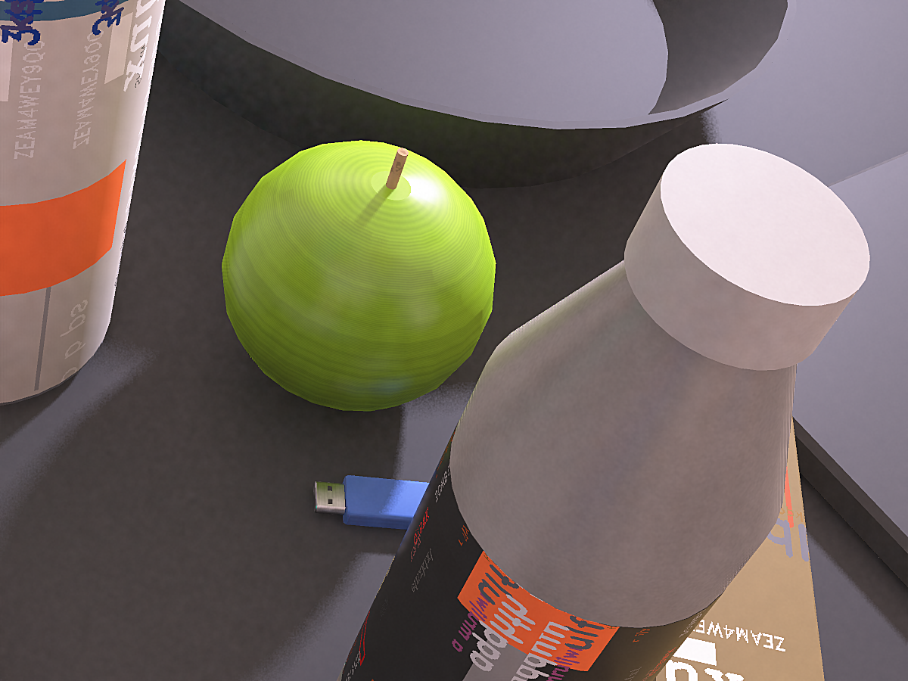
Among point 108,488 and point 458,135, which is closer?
point 108,488

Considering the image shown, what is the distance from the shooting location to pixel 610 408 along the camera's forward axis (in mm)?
200

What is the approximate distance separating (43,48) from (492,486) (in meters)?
0.111

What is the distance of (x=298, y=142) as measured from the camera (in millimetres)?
408

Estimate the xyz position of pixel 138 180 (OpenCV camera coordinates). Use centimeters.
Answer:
(-8.4, -4.3, 38.3)

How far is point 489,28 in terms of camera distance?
469 mm

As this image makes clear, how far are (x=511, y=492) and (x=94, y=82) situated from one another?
11.4cm

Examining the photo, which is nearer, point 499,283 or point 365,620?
point 365,620

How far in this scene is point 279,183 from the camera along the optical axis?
1.060 ft

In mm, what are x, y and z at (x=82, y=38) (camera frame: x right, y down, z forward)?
(-65, -53, 251)

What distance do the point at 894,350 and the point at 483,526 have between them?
0.740 feet

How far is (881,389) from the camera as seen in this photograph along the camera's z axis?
15.56 inches

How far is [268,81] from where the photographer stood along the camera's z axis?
14.88 inches

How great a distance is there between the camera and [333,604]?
0.315 metres

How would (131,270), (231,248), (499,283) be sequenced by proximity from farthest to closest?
(499,283), (131,270), (231,248)

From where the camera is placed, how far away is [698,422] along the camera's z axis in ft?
0.646
